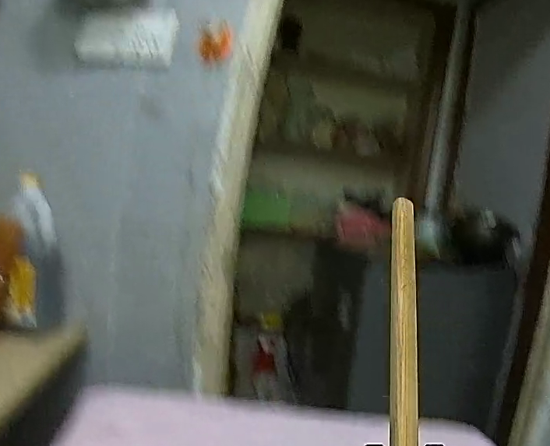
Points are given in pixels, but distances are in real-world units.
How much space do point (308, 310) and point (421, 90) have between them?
3.737 ft

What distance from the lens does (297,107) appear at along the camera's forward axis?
211.3 centimetres

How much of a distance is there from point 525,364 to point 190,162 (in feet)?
2.708

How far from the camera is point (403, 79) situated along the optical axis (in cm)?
211.2

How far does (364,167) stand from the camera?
2154 mm

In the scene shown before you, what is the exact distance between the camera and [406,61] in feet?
6.955

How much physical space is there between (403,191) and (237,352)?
3.329 ft

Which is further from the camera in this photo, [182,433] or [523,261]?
[523,261]

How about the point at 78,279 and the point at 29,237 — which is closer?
the point at 29,237

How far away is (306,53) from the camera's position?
2.102 metres

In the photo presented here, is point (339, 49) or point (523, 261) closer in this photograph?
point (523, 261)

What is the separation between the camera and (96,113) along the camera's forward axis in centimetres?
78.0

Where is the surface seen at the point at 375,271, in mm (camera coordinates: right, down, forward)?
(255, 121, 1188)

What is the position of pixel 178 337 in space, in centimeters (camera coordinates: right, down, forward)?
(-17.4, 19.0, 81.1)

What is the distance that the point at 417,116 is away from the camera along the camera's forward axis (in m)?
2.099

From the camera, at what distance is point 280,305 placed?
209.4 cm

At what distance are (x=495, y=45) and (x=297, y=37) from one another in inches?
33.79

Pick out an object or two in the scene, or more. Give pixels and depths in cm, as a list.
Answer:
- dark doorway [419, 124]: 208.1 cm
- brown chopstick [401, 435]: 11.0 cm
